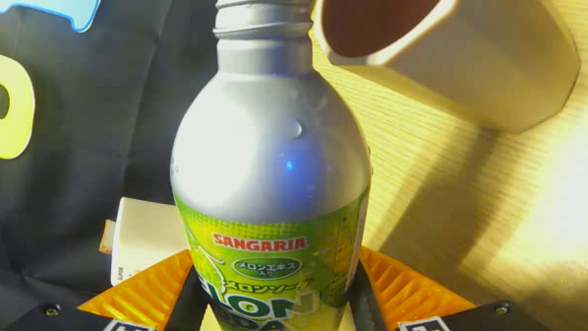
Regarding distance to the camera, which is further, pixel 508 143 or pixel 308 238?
pixel 508 143

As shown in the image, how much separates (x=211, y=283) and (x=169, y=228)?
456 mm

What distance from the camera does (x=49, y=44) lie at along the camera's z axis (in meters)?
0.506

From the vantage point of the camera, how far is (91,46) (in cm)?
54.7

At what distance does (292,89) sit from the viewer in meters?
0.083

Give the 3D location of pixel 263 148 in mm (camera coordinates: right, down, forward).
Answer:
(-8, -5, 79)

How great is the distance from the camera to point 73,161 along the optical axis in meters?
0.633

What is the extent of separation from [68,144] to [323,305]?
736 mm

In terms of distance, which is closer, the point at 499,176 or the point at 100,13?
the point at 499,176

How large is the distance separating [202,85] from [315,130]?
25.62 inches

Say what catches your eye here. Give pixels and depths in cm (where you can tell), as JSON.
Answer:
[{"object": "bottle", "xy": [269, 169], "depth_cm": 7.9}, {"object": "table", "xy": [574, 199]}, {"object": "cup", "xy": [441, 12]}, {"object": "small white block", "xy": [142, 238], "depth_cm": 45.2}]

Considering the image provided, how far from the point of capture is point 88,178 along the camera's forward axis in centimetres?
66.5

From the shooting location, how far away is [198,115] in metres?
0.086

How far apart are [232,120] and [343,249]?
0.190 feet

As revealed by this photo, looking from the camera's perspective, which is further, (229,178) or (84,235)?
(84,235)

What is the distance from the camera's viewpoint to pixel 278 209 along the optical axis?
8.1cm

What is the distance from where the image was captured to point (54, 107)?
0.568 meters

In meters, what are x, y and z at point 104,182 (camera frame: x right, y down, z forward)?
(-0.452, 0.062, 0.683)
